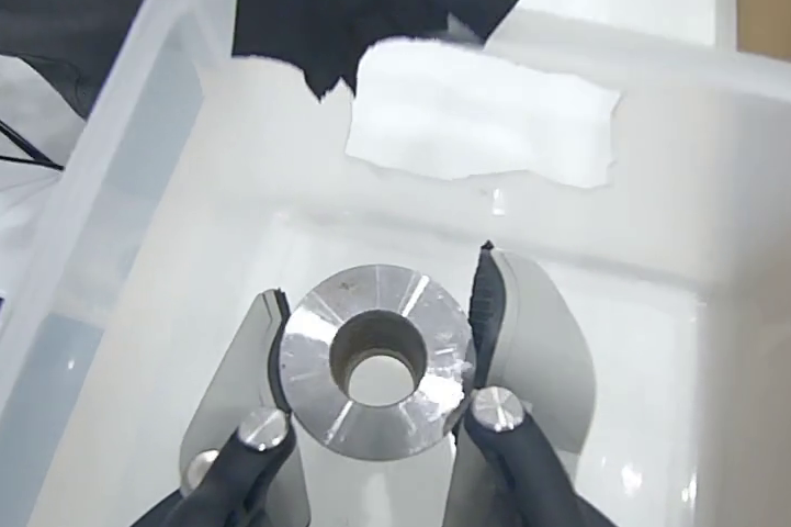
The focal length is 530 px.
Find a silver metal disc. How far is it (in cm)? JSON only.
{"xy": [380, 309], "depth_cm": 11.5}
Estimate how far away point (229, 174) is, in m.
0.20
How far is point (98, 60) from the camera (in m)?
0.40
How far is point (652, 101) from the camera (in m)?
0.12
